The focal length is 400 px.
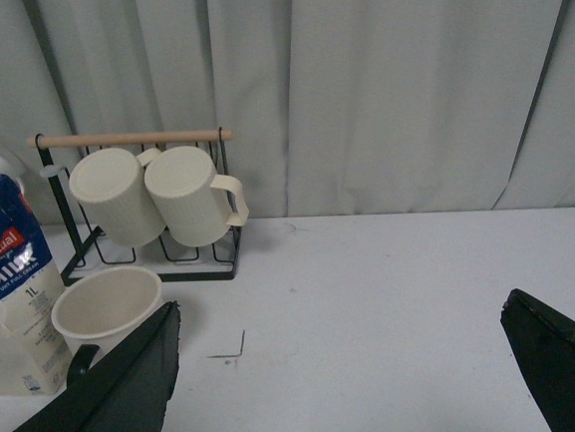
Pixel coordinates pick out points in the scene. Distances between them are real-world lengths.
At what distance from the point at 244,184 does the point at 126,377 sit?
526 mm

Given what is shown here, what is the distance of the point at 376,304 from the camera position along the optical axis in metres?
0.469

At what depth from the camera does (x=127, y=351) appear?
0.079 m

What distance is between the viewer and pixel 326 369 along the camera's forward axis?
1.287ft

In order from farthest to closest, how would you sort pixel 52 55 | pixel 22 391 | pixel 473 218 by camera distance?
pixel 473 218 > pixel 52 55 > pixel 22 391

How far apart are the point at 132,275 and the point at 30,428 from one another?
0.357 metres

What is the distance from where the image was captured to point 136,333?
0.279 ft

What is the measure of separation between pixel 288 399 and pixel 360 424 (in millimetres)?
68

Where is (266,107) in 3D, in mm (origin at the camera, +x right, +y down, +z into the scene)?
(-27, -143, 522)

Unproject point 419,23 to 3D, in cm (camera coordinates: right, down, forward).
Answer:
(15.7, -23.0, 46.8)

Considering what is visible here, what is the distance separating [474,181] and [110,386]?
623 mm

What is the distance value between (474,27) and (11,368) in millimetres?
608

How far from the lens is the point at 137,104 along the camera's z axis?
520 mm

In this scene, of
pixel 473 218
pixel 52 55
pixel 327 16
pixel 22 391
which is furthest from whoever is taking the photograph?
pixel 473 218

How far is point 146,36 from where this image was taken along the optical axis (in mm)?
464

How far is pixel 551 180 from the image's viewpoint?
60.1cm

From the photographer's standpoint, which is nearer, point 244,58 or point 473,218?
point 244,58

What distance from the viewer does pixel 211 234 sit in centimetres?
47.5

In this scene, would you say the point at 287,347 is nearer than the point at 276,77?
Yes

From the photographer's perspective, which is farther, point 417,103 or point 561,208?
point 561,208

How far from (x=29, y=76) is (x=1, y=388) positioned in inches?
14.17

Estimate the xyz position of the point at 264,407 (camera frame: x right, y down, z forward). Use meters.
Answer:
(-0.021, 0.174, 0.360)

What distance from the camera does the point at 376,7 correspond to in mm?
457
